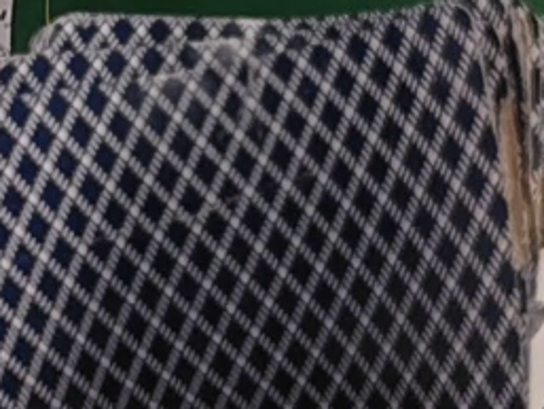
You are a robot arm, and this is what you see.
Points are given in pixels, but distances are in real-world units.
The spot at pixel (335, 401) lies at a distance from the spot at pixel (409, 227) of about 0.018 m.
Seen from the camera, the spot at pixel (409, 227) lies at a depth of 0.066 m.
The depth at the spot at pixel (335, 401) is 0.068 m.
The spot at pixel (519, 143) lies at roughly 0.067 m from the camera.
